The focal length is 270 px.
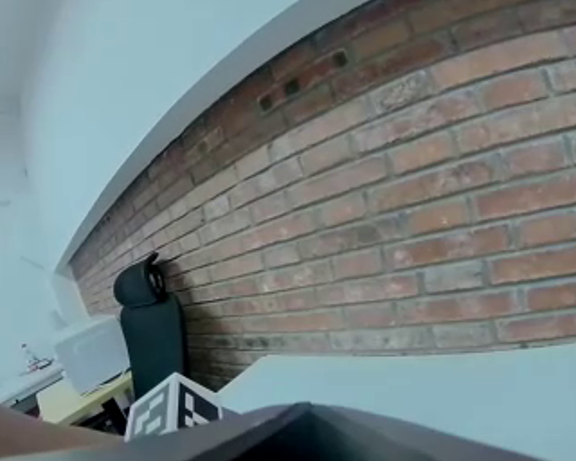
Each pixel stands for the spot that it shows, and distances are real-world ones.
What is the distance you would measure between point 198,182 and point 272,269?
0.340 m

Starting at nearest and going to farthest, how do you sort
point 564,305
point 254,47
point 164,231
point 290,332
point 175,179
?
point 564,305
point 254,47
point 290,332
point 175,179
point 164,231

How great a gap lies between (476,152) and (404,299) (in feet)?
0.984

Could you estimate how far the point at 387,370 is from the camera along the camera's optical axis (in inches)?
18.62

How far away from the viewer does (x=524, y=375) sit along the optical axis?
0.959 feet

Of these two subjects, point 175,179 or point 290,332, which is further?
point 175,179

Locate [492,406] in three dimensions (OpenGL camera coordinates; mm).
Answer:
(289, -245, -272)

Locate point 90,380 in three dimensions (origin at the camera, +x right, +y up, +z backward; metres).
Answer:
(-0.909, -0.628, -0.990)

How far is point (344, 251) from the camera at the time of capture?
0.551 metres

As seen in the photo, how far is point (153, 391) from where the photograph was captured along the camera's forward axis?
0.692 ft

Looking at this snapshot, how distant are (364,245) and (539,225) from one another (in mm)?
316

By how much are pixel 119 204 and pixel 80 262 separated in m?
1.102

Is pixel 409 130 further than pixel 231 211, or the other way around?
pixel 231 211

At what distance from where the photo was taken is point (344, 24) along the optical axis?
471 mm

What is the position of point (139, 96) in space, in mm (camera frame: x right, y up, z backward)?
(-402, 367, -687)

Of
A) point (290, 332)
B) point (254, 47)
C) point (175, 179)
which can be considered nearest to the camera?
point (254, 47)

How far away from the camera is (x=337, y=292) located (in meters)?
0.574

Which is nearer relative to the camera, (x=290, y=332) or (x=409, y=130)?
(x=409, y=130)

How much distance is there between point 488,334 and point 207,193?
760 mm

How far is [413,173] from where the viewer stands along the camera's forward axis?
1.479 feet

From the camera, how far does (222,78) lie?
1.825 feet

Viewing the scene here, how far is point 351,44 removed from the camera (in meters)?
0.473

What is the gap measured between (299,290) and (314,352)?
0.166 meters
